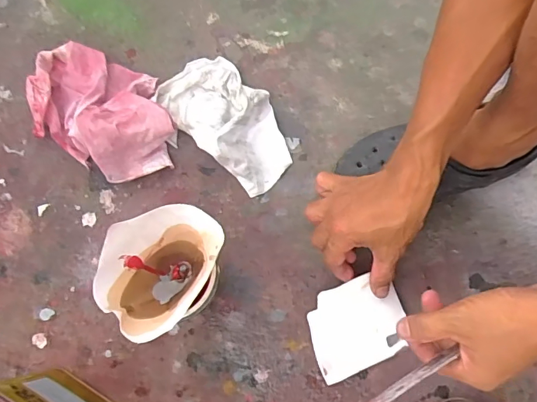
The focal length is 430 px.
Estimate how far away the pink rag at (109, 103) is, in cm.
55.5
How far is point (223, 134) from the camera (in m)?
0.527
